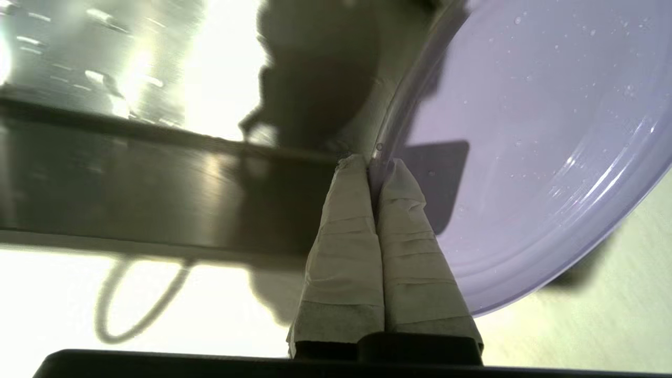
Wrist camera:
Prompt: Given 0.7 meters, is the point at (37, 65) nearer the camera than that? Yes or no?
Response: Yes

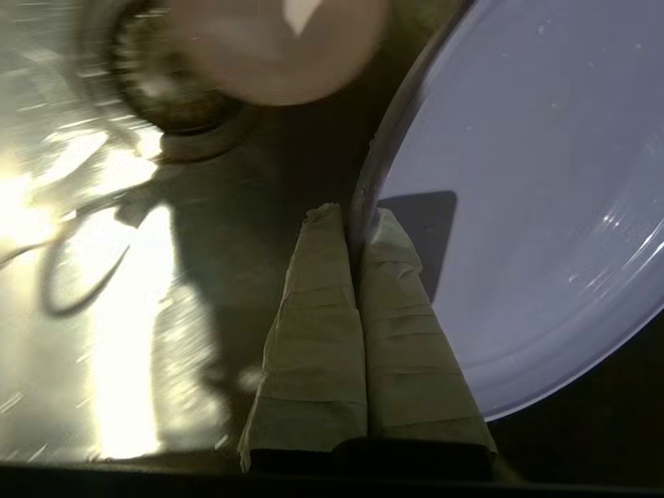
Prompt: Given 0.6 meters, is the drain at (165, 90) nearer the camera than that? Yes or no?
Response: Yes

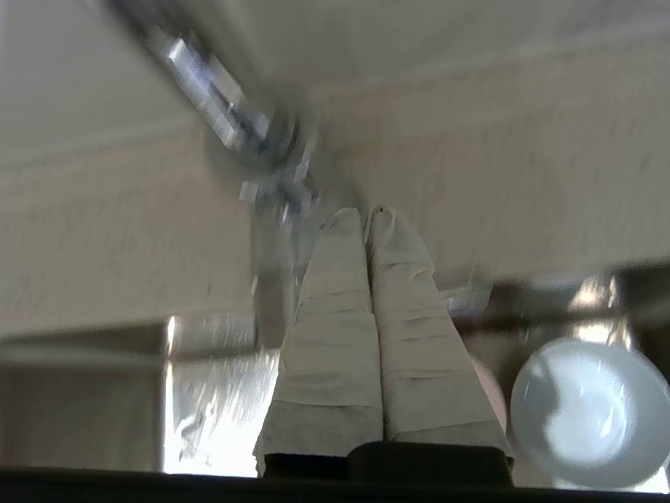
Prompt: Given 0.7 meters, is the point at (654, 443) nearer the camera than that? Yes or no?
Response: Yes

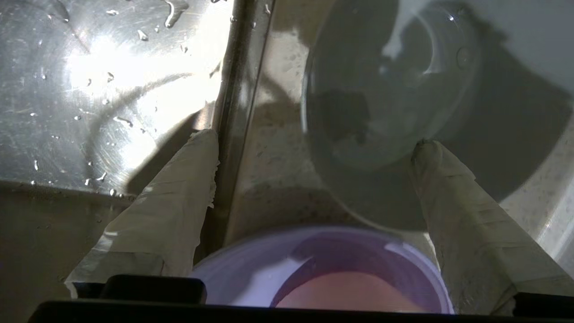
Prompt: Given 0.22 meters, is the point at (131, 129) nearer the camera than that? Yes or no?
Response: No

